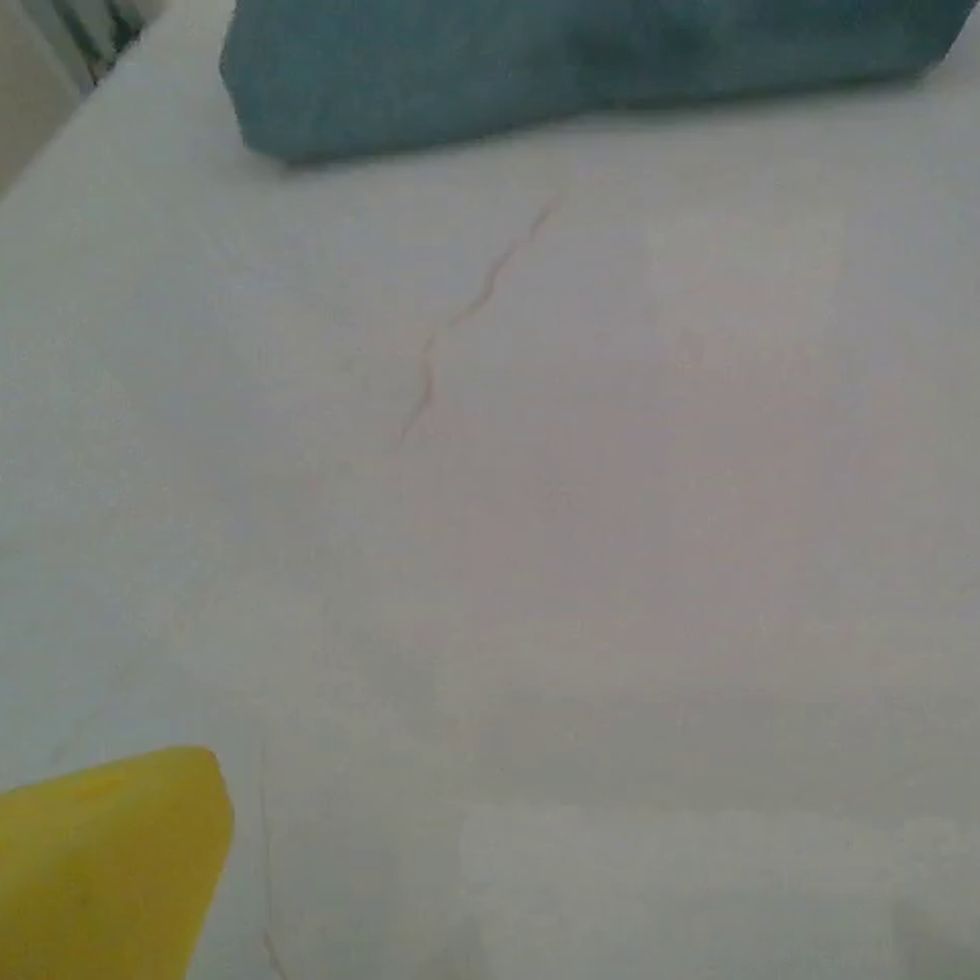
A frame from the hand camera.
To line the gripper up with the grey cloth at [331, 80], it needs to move 91mm to the left.
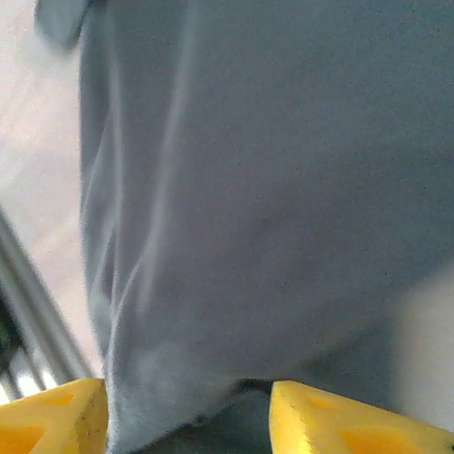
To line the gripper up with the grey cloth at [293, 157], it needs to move 49mm to the right.
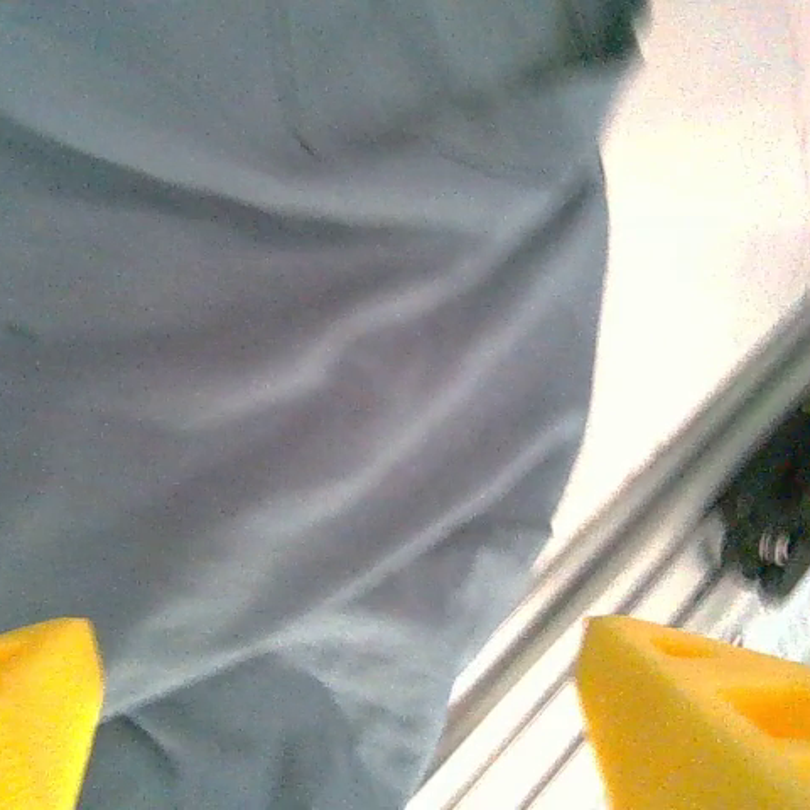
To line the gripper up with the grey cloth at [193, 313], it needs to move 41mm to the left.
